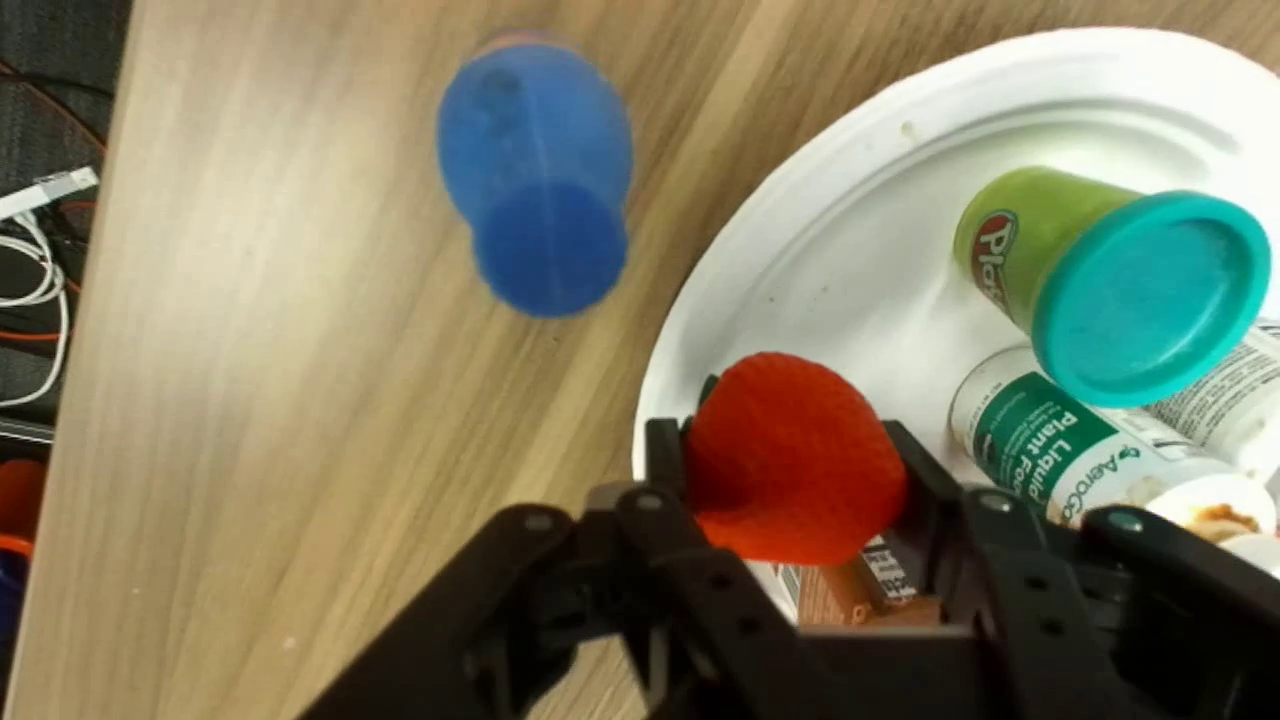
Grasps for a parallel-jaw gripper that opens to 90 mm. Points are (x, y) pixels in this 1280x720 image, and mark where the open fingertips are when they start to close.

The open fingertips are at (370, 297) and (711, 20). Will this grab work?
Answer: Yes

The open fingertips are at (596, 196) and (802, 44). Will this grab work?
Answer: No

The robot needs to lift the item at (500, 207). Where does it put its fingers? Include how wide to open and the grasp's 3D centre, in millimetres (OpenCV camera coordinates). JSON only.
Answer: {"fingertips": [[399, 193], [677, 164]], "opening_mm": 40, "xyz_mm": [-15, -27, 105]}

